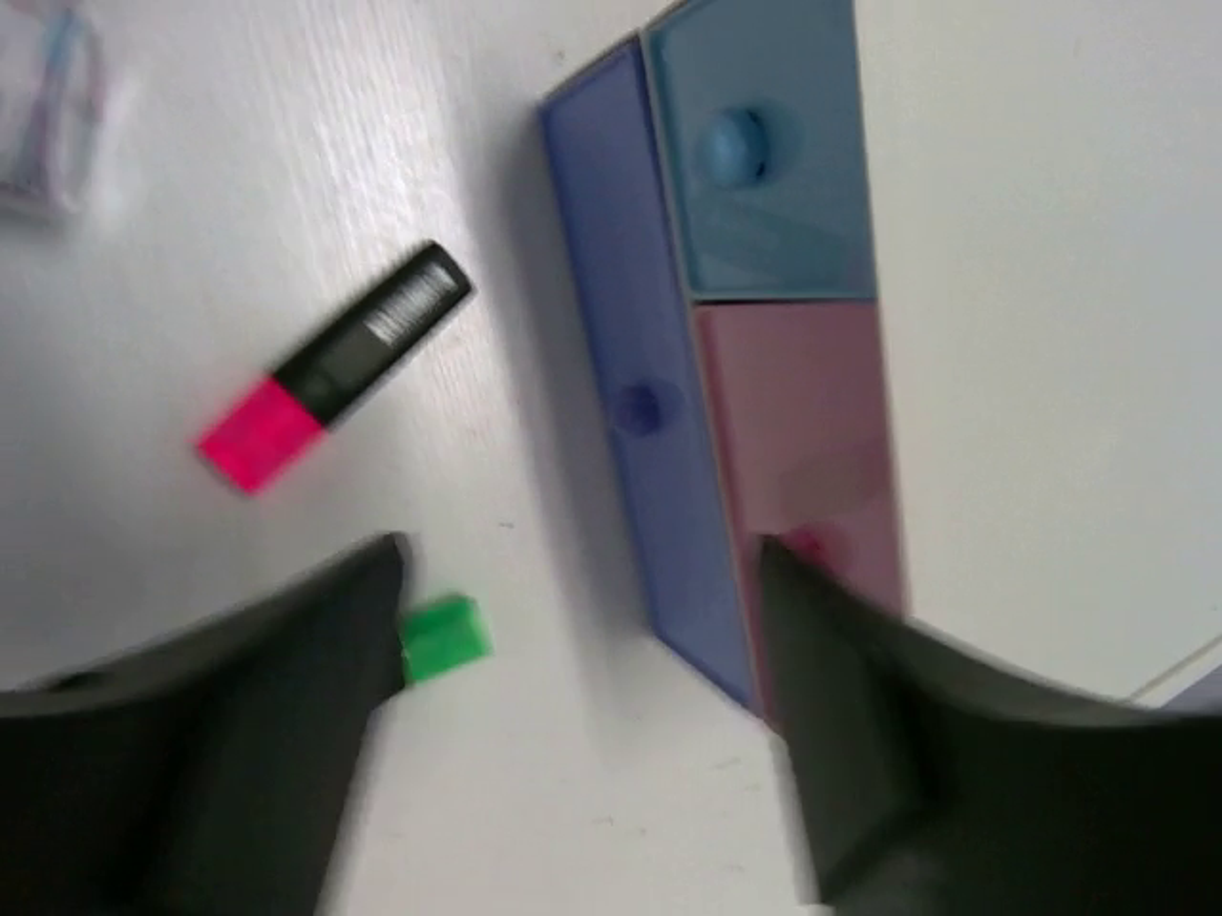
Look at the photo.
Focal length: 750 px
Please tell me the depth of the pink drawer near (791, 371) as seen from the camera. Report lengths in mm.
=> 196 mm
How long is the black pink-capped marker from one end to the other, in mm?
=> 105 mm
Could you tell me whether the black pink-capped marker would fit into a gap 60 mm wide? Answer yes or no.
=> Yes
